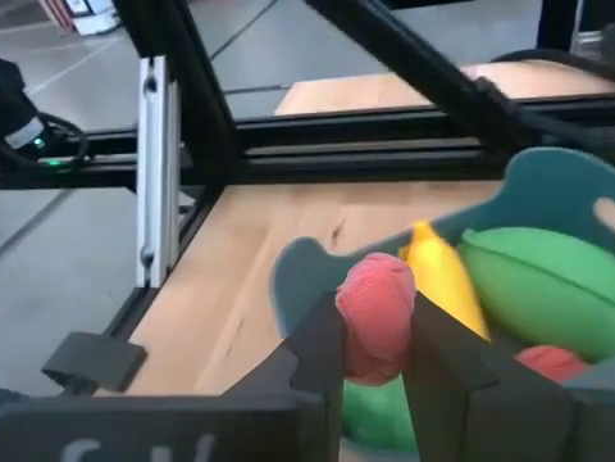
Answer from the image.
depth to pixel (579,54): 35 centimetres.
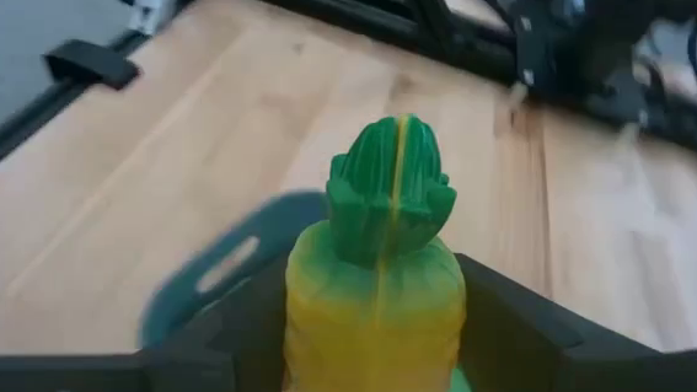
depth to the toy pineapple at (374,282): 8 centimetres.
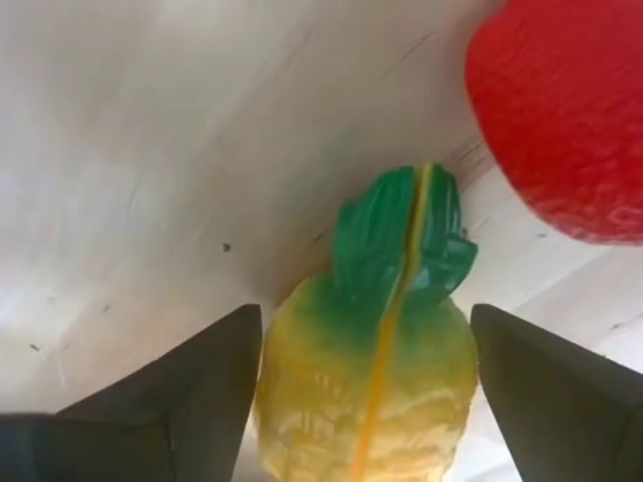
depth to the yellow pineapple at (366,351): 9 centimetres.
